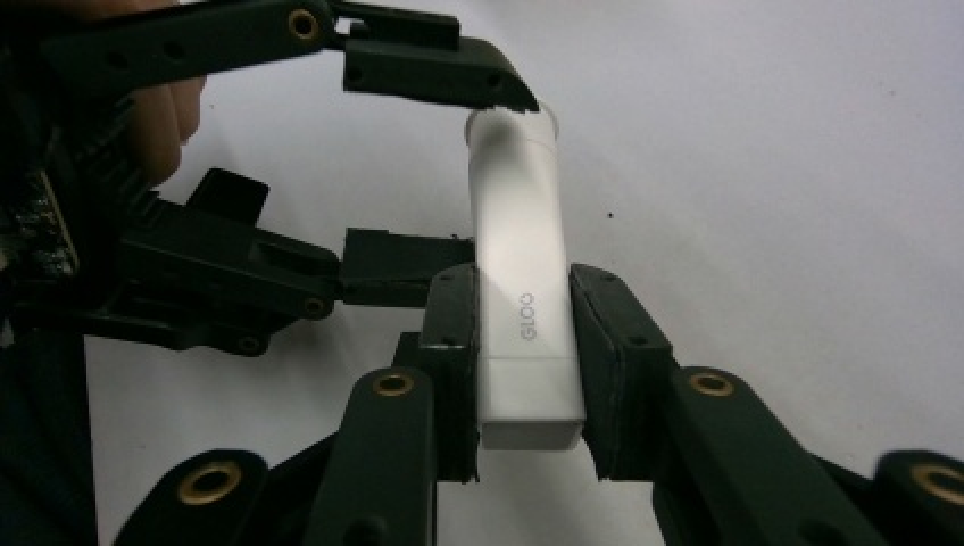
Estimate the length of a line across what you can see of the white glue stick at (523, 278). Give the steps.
Physical size ≈ 1.6 cm
Endpoints: (477, 284), (568, 274)
Size in the image = √((568 - 477)² + (284 - 274)²) = 92 px
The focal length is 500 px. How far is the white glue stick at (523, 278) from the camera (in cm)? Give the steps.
Depth = focal length × physical size / size in the image = 500 × 1.6 / 92 = 8.7 cm
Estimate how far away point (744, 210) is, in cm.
18.1
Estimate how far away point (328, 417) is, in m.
0.156
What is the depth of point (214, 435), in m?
0.156
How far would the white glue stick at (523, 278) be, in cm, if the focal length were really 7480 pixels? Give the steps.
Depth = focal length × physical size / size in the image = 7480 × 1.6 / 92 = 130.1 cm
